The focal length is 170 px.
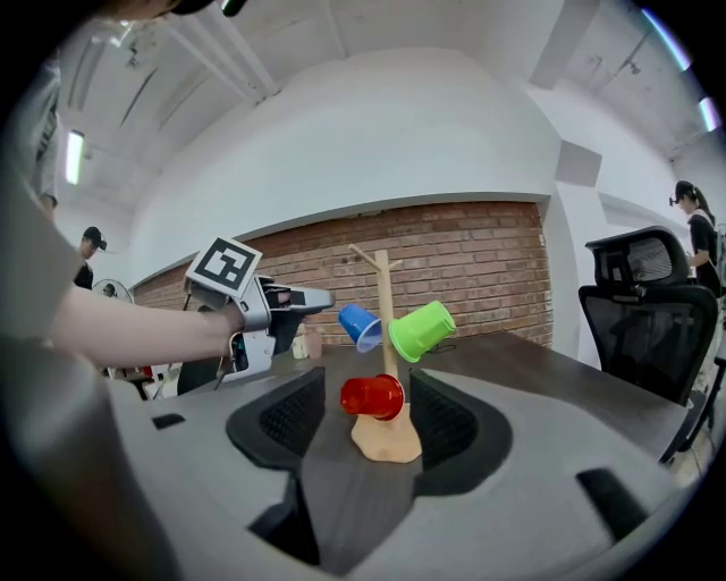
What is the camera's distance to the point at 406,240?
0.83 metres

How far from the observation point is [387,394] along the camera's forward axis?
0.22 m

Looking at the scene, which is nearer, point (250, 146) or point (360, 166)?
point (360, 166)

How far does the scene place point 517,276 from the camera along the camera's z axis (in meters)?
0.70

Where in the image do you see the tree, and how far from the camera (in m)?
(383, 305), 0.276 m

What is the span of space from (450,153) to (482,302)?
0.75 metres

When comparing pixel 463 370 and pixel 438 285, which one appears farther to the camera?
pixel 438 285

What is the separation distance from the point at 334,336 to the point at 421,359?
1.549 ft

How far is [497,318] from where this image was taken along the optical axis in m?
0.72

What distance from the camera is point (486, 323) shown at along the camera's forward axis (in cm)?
73.3

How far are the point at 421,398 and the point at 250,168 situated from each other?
55.53 inches

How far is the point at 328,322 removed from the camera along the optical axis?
2.931 ft

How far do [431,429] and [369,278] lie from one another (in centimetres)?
79.5

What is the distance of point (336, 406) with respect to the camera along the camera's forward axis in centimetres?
36.3

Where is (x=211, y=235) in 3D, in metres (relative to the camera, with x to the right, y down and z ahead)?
(-1.076, -0.349, 0.949)

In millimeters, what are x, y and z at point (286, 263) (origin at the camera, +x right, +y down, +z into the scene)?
(-458, -124, 960)

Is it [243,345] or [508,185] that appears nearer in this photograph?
[243,345]

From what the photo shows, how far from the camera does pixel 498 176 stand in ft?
1.99
